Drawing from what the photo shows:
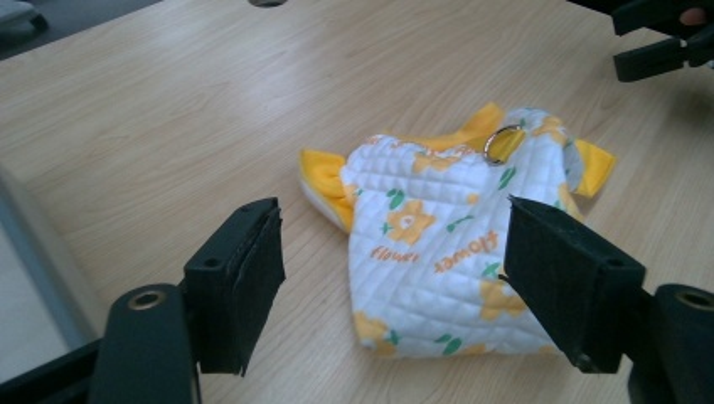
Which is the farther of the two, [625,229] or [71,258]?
[625,229]

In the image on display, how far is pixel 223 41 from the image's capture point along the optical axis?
0.38 metres

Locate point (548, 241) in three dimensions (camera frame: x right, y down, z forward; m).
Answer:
(0.044, 0.009, 0.084)

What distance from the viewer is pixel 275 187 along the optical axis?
267 millimetres

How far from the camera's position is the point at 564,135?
180 mm

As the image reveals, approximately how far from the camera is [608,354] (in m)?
0.07

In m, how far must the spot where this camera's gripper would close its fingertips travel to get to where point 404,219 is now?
0.10

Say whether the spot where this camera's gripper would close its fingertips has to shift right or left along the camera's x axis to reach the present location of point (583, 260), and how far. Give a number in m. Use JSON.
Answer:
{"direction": "right", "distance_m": 0.035}

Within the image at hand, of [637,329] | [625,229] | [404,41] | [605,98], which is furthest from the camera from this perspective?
[404,41]

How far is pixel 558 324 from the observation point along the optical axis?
80 millimetres

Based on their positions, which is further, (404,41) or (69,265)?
(404,41)

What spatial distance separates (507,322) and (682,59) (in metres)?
0.25

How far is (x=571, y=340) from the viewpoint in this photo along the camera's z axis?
0.07 metres

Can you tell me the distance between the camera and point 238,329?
0.07 m

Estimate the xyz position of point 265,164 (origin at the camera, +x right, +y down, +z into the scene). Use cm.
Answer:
(-7.1, -2.9, 28.0)

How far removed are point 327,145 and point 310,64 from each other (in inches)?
4.43

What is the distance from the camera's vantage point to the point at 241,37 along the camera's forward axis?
0.39 meters

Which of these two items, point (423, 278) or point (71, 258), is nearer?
point (423, 278)

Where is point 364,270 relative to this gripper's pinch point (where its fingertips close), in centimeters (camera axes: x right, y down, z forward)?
(-0.6, 2.9, 8.3)

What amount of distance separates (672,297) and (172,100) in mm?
357

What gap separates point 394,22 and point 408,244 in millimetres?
308

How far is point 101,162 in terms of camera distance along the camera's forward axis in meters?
0.28

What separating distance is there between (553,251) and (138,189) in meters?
0.27

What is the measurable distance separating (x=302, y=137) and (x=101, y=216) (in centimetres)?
15.3

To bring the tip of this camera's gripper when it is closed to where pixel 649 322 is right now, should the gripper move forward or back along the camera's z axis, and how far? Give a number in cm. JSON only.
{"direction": "back", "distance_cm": 5.0}

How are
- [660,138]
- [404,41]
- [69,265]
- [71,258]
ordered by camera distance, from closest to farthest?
[69,265], [71,258], [660,138], [404,41]

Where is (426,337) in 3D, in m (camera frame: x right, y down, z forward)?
(0.032, 0.062, 0.167)
